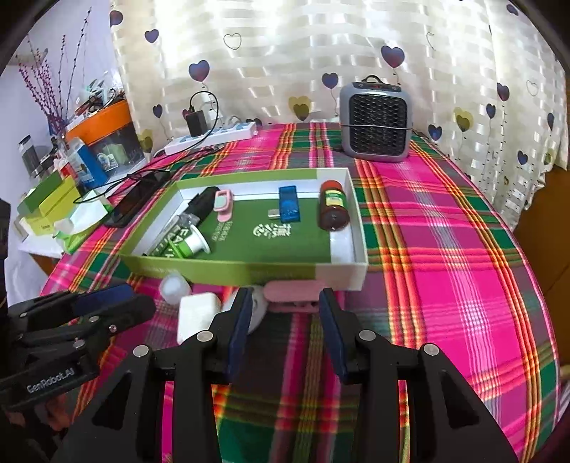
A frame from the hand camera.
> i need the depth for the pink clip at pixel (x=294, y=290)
15.3 cm
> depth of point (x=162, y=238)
21.5 cm
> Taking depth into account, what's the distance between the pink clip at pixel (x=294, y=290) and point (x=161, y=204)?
21.4 cm
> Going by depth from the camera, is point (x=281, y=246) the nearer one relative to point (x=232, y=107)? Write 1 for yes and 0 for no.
1
